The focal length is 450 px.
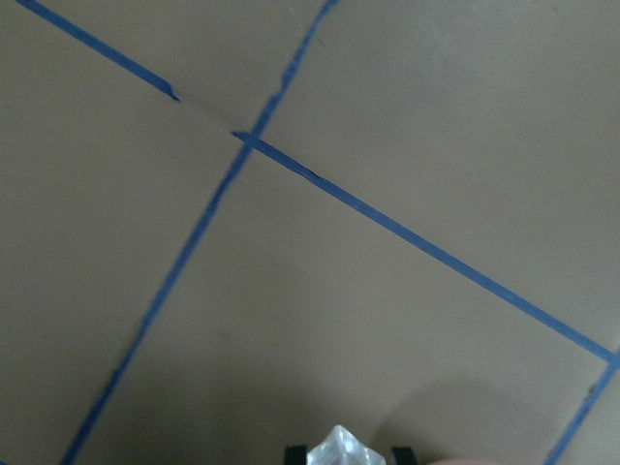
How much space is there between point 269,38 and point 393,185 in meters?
0.175

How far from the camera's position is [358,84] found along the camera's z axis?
16.06 inches

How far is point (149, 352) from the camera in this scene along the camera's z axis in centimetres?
42.7

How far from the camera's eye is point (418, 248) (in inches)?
16.56

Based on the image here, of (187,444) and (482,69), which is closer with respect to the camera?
(482,69)

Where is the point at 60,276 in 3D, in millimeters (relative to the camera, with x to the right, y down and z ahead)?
(-236, 43, 421)

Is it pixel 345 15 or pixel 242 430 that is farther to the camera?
pixel 242 430

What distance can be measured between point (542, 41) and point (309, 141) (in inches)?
9.05

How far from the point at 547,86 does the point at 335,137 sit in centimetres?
19.9

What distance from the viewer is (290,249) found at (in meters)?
0.420

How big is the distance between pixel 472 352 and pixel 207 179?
11.77 inches

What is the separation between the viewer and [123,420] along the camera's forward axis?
432 mm

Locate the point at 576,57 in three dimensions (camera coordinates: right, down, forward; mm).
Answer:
(242, -158, 407)

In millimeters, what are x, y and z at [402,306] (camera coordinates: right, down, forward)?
(87, 72, 425)

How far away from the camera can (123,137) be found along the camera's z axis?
0.410 m

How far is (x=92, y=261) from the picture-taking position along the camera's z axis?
0.420 metres

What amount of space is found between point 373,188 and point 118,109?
24.4 cm

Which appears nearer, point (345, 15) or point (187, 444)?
point (345, 15)

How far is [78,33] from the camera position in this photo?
1.321 feet

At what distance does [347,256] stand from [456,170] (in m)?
0.128

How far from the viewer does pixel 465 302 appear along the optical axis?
425 millimetres
